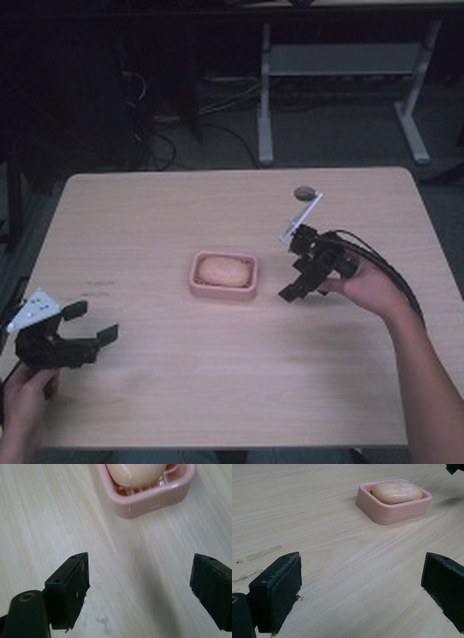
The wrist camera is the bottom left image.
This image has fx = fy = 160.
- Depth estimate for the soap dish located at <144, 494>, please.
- About 13.7 cm.
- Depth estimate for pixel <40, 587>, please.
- About 17.4 cm.
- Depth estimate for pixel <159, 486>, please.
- About 13.7 cm.
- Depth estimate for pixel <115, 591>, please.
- About 16.0 cm.
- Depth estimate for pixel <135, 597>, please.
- About 15.6 cm.
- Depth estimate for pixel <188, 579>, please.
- About 15.1 cm.
